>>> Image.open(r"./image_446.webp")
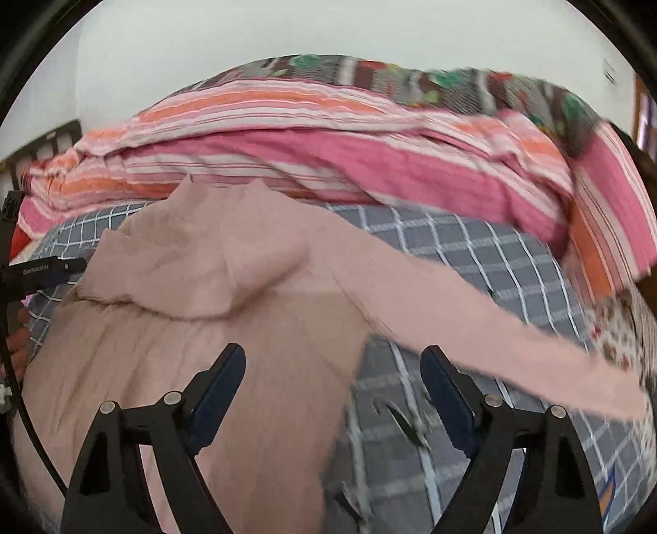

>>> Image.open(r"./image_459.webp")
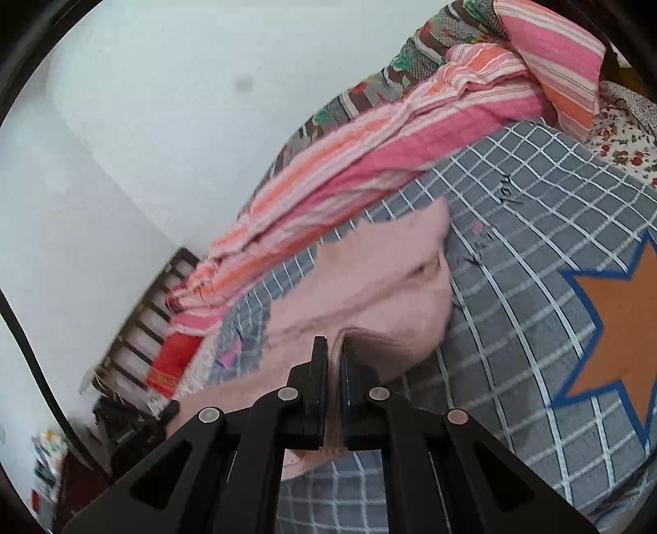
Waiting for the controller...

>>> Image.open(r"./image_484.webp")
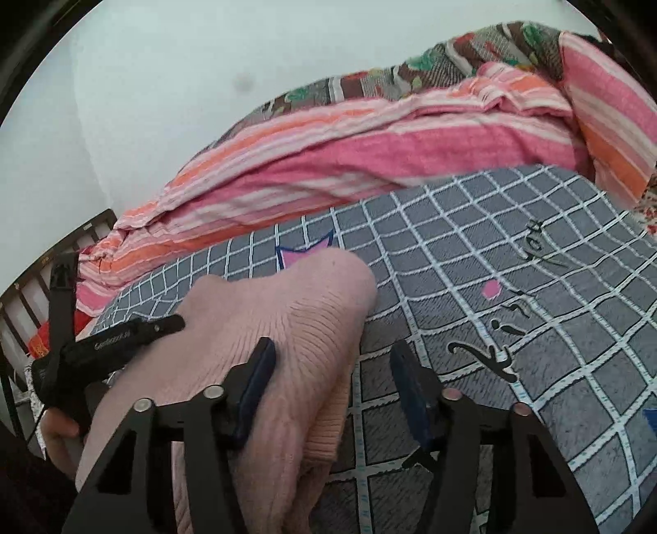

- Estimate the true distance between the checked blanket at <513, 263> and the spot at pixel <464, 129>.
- I get 8.6 inches.
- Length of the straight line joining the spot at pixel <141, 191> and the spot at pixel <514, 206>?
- I'd say 47.4 inches.
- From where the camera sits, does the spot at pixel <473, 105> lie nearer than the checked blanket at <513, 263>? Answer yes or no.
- no
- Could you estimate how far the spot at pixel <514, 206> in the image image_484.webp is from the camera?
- 8.7 inches.
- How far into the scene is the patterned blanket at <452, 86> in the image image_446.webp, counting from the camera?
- Approximately 13.0 inches.
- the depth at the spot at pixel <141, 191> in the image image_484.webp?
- 31.3 inches.
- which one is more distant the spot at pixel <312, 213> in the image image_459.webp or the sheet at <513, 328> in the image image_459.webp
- The spot at pixel <312, 213> in the image image_459.webp is the farther one.
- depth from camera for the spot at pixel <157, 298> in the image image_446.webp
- It's 7.9 inches away.
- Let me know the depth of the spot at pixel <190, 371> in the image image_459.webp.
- Depth: 31.1 inches.
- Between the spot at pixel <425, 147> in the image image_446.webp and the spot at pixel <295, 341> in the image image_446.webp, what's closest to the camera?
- It's the spot at pixel <295, 341> in the image image_446.webp.
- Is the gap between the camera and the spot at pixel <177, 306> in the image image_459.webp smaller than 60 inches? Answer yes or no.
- yes
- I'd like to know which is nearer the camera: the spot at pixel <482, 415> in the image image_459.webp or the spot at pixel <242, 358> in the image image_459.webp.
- That would be the spot at pixel <482, 415> in the image image_459.webp.
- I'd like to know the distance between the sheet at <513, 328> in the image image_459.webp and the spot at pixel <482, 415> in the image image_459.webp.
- Somewhere around 3.1 inches.
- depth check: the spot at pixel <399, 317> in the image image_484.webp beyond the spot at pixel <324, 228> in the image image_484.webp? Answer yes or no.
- no
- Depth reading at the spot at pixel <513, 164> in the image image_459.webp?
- Looks like 11.8 inches.
